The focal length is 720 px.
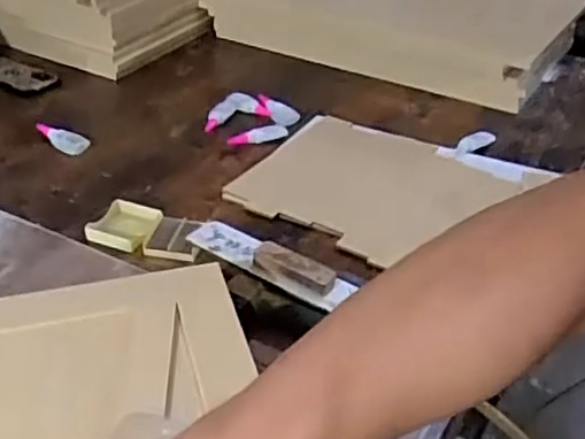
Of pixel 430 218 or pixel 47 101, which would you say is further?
pixel 47 101

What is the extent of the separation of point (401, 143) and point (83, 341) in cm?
66.7

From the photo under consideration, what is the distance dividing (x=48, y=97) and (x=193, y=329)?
74.3cm

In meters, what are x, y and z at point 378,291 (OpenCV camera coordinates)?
(0.040, 0.034, 0.336)

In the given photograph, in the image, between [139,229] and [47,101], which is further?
[47,101]

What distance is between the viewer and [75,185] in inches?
41.12

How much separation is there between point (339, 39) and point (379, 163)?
1.511ft

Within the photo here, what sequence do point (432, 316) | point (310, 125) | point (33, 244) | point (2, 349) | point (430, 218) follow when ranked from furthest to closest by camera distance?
1. point (310, 125)
2. point (430, 218)
3. point (33, 244)
4. point (2, 349)
5. point (432, 316)

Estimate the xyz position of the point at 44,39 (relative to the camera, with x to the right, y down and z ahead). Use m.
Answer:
(-0.458, -0.332, 1.326)

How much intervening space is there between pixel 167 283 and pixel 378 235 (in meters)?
0.42

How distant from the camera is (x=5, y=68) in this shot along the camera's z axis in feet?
4.36

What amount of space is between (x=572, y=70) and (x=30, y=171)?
1011 millimetres

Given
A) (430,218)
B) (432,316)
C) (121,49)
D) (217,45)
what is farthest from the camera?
(217,45)

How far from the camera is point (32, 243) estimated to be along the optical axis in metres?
0.92

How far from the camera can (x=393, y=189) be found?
1.08 m

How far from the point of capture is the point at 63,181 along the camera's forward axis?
1040mm

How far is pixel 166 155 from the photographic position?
114.4 centimetres

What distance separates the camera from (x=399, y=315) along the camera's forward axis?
1.063 ft

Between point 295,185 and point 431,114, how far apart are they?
0.30 meters

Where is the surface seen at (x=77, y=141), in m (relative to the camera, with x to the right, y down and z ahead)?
(-0.341, -0.123, 1.140)

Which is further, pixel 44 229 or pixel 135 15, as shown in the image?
pixel 135 15

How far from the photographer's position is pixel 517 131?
1162mm

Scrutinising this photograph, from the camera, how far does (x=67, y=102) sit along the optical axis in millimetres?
1256
